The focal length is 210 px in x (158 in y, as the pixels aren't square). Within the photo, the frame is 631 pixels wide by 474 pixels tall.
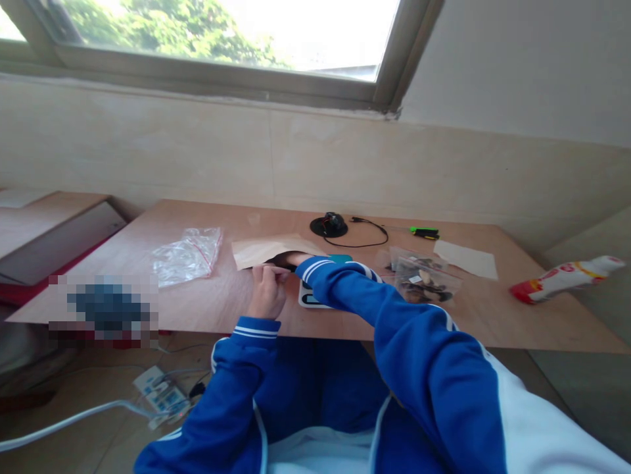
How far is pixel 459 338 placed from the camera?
19.8 centimetres

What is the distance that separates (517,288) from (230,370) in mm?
655

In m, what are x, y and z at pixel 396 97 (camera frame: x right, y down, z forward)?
(0.182, -0.415, 0.472)

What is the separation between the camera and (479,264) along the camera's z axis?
1.989ft

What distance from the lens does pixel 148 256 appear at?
522mm

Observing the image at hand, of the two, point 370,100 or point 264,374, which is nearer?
point 264,374

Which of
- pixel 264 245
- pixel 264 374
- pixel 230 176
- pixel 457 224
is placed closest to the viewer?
pixel 264 374

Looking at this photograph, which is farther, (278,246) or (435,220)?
(435,220)

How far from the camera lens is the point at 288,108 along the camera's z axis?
0.496m

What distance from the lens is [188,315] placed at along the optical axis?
42.0 cm

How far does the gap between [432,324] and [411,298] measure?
0.934 feet

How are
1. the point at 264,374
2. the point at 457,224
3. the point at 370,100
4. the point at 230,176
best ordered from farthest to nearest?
the point at 457,224
the point at 230,176
the point at 370,100
the point at 264,374

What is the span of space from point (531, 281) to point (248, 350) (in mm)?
630

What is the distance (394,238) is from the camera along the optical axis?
66.4 centimetres

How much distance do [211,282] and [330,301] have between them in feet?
1.030

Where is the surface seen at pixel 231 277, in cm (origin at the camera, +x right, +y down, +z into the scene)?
(-19.9, 12.8, 49.9)

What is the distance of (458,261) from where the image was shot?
60.2 centimetres

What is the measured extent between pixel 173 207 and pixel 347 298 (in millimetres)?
736

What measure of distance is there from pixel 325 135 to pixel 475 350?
61.2 centimetres

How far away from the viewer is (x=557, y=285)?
42.7 centimetres

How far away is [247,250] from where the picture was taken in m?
0.409

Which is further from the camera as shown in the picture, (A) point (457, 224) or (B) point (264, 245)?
(A) point (457, 224)

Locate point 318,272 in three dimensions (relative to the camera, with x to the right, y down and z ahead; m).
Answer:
(0.004, 0.071, 0.314)
